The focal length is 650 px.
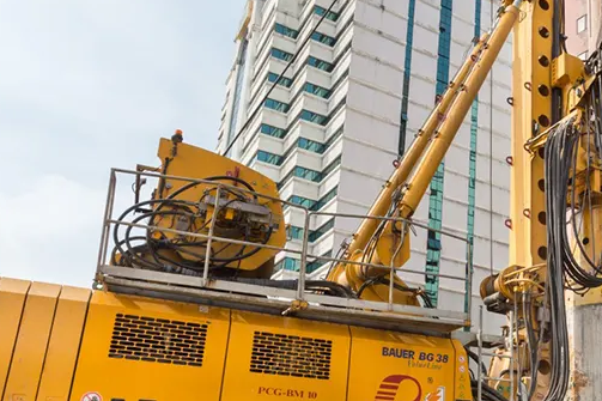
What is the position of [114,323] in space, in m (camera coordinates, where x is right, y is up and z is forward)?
(-1.72, -1.19, 6.47)

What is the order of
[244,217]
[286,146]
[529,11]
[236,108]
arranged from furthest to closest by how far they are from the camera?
[236,108], [286,146], [529,11], [244,217]

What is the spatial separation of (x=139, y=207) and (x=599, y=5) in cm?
728

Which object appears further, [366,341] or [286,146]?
[286,146]

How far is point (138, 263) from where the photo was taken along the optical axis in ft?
25.0

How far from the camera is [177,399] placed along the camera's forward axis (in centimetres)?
629

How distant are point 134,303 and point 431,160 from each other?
16.8ft

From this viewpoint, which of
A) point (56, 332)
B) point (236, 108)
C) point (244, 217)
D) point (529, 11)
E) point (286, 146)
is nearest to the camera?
point (56, 332)

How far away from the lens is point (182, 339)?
21.3 ft

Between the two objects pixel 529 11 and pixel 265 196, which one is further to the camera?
pixel 529 11

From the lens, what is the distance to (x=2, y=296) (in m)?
6.48

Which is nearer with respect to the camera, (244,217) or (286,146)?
(244,217)

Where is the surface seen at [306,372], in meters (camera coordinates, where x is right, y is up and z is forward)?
(0.07, -1.77, 6.60)

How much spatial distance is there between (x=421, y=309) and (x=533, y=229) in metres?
2.63

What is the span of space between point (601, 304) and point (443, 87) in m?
53.9

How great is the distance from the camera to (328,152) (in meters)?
55.1

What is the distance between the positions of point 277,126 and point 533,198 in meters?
52.9

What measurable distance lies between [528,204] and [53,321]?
245 inches

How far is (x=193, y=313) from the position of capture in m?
6.68

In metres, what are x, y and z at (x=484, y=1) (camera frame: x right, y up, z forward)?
(19.55, 20.89, 69.20)

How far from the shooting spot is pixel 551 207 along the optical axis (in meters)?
8.04

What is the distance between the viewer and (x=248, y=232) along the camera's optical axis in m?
7.84

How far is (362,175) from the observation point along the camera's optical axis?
2078 inches
